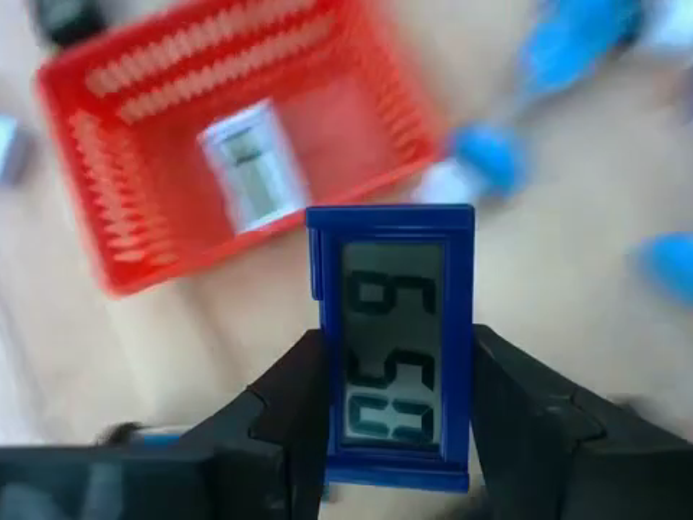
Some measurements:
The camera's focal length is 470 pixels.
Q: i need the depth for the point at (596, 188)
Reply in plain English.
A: In camera coordinates, the point at (596, 188) has a depth of 23.7 cm.
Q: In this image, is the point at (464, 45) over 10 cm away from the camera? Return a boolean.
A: true
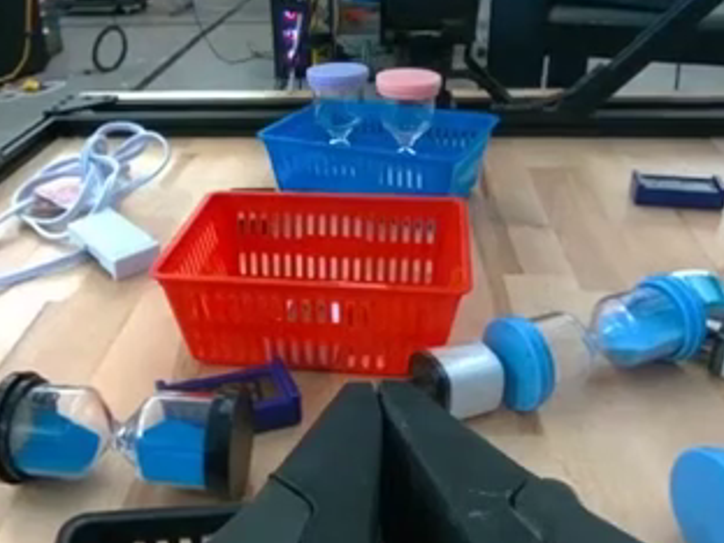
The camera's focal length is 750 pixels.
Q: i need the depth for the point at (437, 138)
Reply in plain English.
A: In camera coordinates, the point at (437, 138) has a depth of 57.3 cm.
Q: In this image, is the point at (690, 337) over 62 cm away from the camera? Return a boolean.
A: false
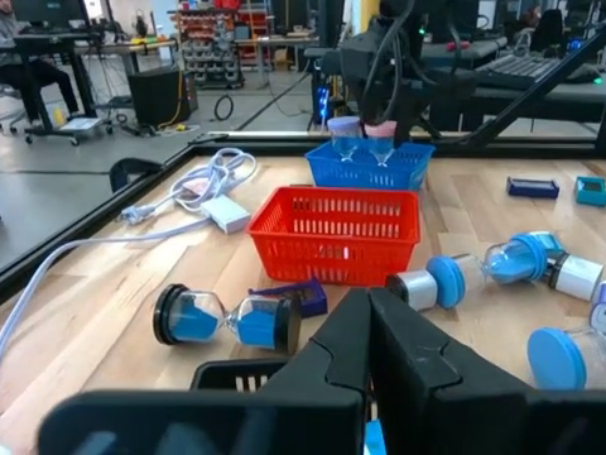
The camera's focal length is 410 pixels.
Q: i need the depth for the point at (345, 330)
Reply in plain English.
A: In camera coordinates, the point at (345, 330) has a depth of 7.6 cm.
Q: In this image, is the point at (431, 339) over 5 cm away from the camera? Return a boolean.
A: true
